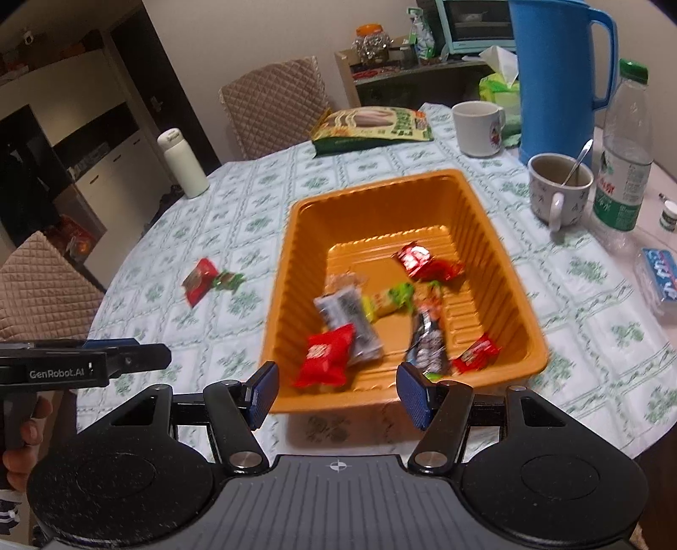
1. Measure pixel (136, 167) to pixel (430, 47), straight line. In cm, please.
262.5
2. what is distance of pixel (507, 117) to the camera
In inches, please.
18.1
